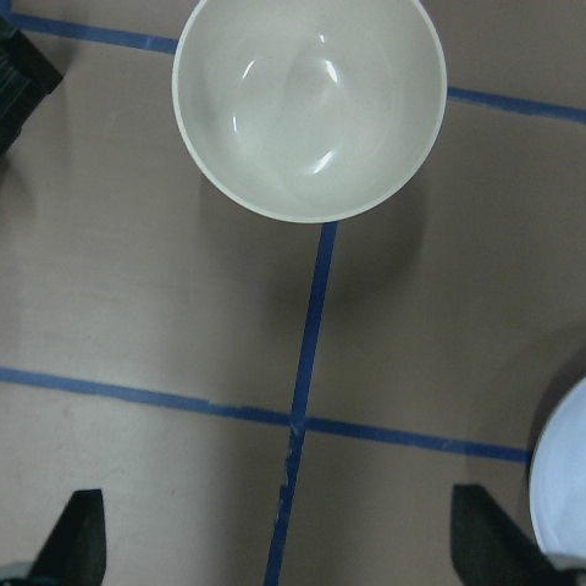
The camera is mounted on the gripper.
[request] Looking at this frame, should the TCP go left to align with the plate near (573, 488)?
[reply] No.
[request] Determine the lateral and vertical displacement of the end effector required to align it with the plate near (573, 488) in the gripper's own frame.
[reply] 226 millimeters right, 104 millimeters down.
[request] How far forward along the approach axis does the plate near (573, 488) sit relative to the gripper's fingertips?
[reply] Approximately 226 millimeters.
